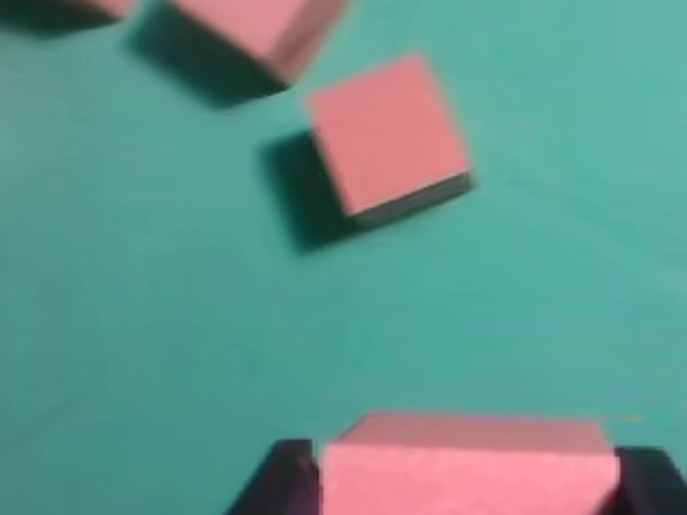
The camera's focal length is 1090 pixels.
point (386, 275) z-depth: 0.28 meters
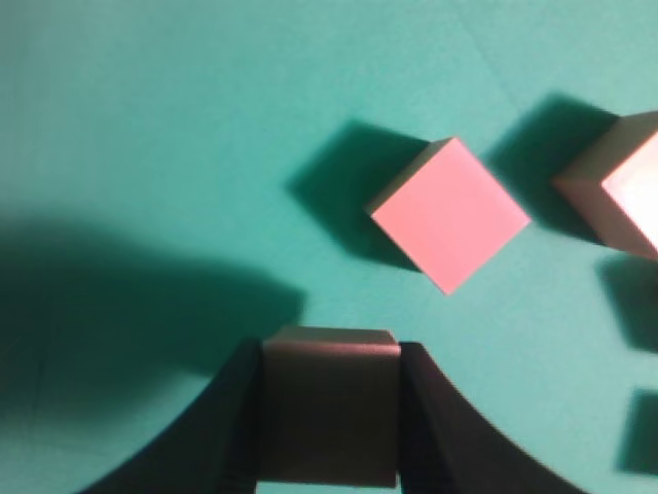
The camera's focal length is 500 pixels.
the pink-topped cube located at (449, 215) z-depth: 0.13 meters
